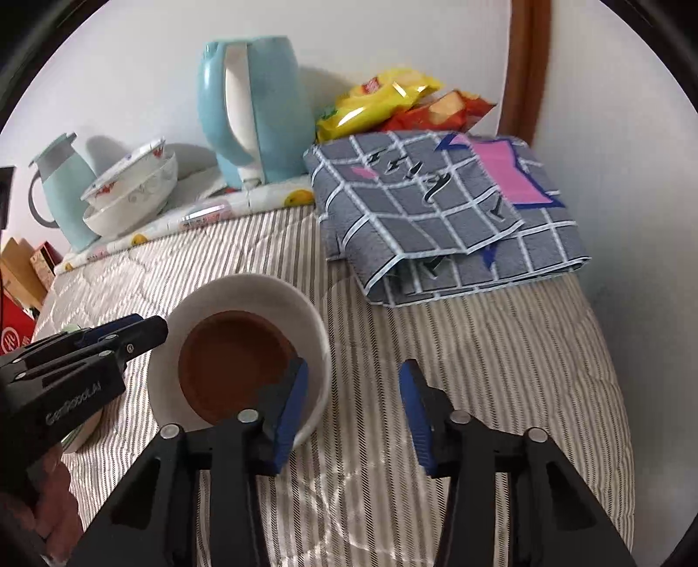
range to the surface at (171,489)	42 mm
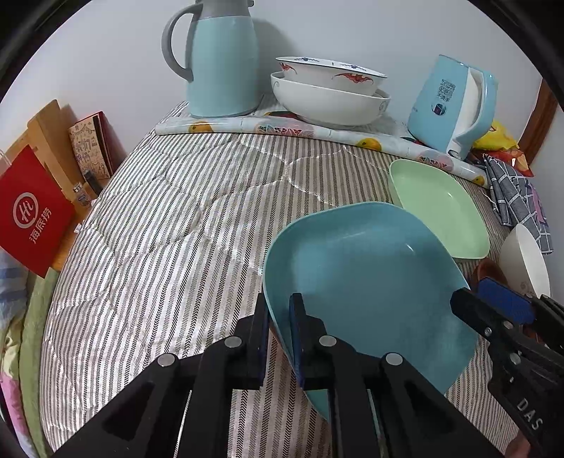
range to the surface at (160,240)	184 mm
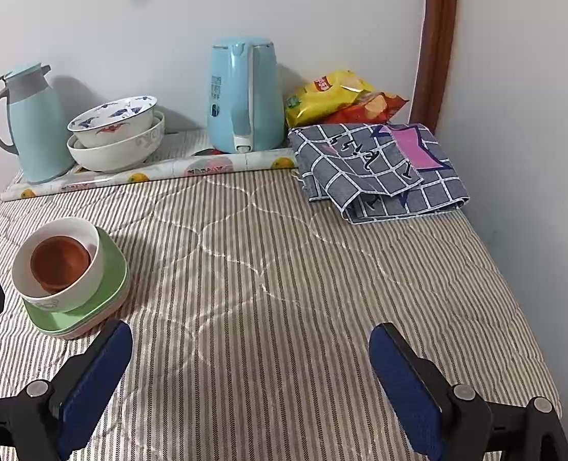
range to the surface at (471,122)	553 mm
